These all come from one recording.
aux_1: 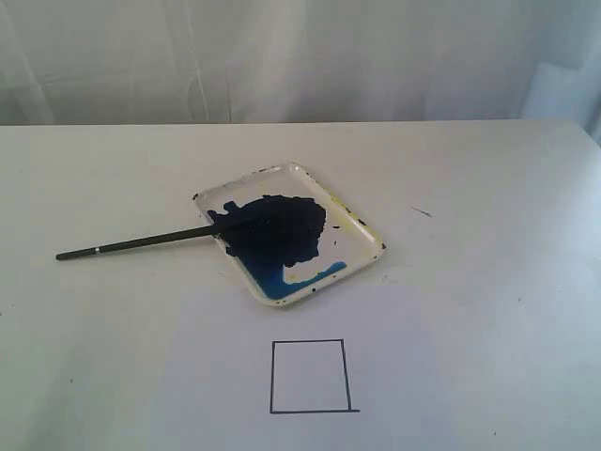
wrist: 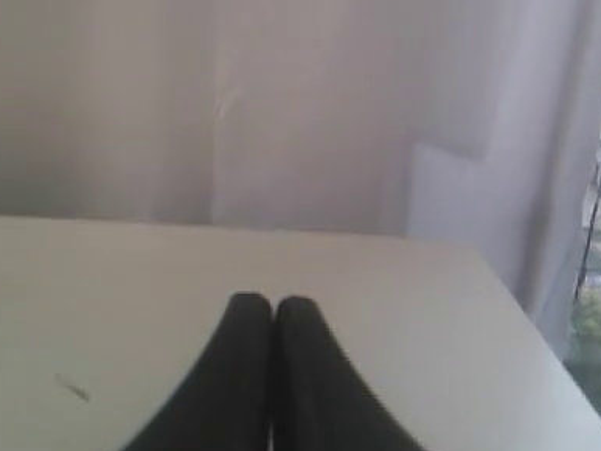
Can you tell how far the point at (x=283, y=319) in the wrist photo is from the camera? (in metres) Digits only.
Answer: 0.096
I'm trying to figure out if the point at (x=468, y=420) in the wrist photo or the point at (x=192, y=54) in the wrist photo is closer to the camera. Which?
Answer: point at (x=468, y=420) in the wrist photo
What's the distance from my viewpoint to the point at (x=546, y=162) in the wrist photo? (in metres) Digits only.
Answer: 0.855
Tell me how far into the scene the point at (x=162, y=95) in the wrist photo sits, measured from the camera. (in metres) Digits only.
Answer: 0.764
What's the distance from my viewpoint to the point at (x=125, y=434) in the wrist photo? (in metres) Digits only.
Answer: 0.072
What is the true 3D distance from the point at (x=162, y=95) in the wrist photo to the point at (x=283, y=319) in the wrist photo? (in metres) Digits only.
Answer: 0.696
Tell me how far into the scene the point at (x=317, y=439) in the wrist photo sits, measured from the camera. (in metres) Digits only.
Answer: 0.074
